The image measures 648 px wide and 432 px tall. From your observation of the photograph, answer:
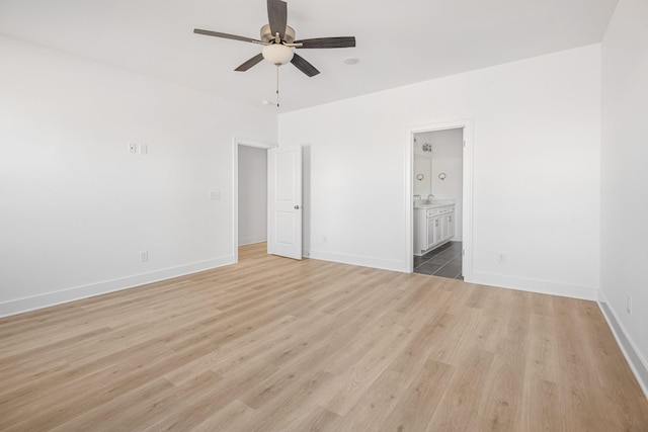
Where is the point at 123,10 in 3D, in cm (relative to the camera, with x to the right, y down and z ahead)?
(-172, -176, 252)

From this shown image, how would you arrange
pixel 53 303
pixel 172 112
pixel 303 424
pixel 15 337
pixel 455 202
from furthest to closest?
pixel 455 202 → pixel 172 112 → pixel 53 303 → pixel 15 337 → pixel 303 424

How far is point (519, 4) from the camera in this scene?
8.11ft

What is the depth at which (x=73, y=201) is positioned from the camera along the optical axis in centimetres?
335

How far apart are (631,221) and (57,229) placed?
5283 millimetres

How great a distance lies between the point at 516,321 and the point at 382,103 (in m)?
3.45

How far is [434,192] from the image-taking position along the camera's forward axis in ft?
25.1

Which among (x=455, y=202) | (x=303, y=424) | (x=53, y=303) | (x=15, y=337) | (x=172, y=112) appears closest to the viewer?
(x=303, y=424)

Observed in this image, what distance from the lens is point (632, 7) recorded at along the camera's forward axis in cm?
211

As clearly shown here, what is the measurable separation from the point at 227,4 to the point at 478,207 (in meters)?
3.57

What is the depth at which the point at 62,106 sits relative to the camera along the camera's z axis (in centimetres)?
324

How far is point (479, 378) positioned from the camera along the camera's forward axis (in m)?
1.91

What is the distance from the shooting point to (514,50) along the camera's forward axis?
3.27 meters

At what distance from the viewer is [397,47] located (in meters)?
3.16

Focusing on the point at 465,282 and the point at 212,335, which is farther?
the point at 465,282

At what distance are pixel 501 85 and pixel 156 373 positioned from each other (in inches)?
182

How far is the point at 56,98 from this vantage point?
3.21 meters

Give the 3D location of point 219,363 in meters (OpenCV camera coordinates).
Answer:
(-0.75, 1.05, 2.10)

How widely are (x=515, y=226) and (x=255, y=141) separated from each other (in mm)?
4330

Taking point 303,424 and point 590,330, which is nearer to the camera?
point 303,424

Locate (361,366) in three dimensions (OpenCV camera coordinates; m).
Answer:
(0.26, 1.05, 2.05)

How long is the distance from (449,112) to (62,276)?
5.16 m

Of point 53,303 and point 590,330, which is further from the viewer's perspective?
point 53,303
